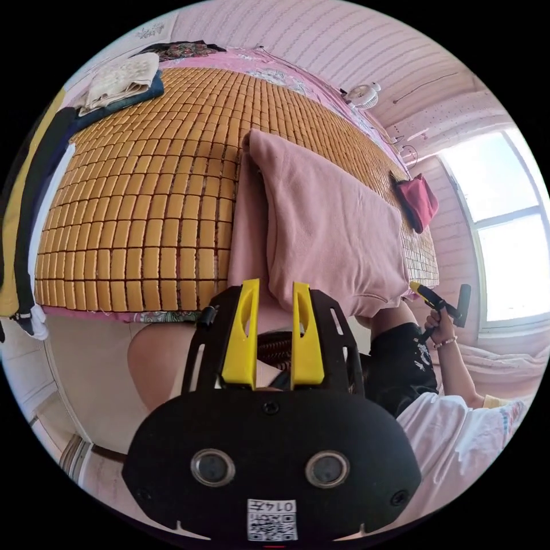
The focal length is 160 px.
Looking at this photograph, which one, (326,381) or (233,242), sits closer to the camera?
(326,381)

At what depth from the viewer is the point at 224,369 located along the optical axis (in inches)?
2.44

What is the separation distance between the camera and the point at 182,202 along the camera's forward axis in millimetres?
185

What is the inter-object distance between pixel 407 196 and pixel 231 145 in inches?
29.23

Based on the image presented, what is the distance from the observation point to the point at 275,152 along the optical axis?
20.1 cm

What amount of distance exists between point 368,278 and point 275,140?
328mm

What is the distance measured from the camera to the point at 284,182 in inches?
8.42

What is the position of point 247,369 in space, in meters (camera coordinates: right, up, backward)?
(-0.013, -0.038, -0.063)

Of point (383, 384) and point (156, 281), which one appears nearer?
point (156, 281)

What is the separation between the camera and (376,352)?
1.257 feet

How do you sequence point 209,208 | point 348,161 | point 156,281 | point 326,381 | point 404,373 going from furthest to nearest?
point 348,161, point 404,373, point 209,208, point 156,281, point 326,381

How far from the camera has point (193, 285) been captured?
0.19 metres

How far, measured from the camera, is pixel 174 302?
176mm

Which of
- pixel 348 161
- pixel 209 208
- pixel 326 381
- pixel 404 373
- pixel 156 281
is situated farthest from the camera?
pixel 348 161

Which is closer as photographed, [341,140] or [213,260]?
[213,260]

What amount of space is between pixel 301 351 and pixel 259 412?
3.4cm

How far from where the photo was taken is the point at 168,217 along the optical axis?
176 millimetres

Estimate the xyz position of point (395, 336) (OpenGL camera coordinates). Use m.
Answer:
(0.343, -0.162, -0.378)

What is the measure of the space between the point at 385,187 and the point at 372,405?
0.77m

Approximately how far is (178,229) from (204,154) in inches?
5.61

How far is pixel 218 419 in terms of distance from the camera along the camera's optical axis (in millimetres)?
40

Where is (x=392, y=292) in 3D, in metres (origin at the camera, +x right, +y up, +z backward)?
(0.325, -0.034, -0.384)

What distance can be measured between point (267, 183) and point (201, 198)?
0.316 ft
